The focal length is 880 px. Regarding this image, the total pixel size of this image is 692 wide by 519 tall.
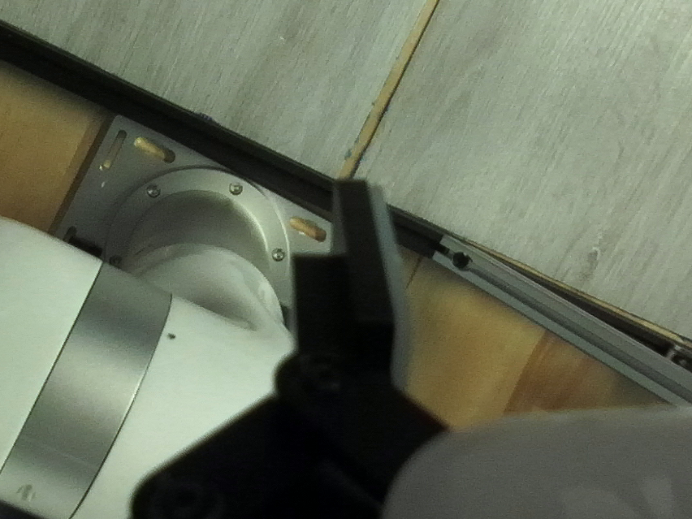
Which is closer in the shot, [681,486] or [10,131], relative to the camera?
[681,486]

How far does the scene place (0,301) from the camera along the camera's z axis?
0.302m

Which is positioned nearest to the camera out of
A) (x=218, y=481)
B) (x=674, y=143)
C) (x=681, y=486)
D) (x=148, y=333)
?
(x=681, y=486)

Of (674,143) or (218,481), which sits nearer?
(218,481)

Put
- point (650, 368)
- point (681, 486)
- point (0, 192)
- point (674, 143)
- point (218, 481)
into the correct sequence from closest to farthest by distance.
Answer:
point (681, 486) < point (218, 481) < point (650, 368) < point (0, 192) < point (674, 143)

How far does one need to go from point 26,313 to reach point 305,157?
1.057 ft

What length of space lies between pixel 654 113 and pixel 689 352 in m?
0.180

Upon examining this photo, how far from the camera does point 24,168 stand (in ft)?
1.900

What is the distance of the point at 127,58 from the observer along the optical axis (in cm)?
56.8

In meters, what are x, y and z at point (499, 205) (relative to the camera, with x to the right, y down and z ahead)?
(0.107, -0.039, 0.628)

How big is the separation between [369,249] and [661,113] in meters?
0.555

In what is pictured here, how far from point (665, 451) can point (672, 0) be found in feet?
1.940

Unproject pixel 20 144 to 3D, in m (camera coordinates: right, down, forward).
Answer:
(-0.220, -0.077, 0.574)

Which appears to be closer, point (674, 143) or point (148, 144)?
point (148, 144)

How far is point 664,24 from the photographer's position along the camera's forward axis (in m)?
0.609

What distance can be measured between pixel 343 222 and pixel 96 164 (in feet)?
1.596

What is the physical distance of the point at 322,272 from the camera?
131mm

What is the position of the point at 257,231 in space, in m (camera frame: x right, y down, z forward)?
(-0.048, -0.015, 0.471)

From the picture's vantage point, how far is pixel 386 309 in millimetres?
113

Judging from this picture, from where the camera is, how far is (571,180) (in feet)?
2.067

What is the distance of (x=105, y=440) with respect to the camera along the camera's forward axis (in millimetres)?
317

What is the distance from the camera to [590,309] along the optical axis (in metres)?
0.658

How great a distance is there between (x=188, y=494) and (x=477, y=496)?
34mm
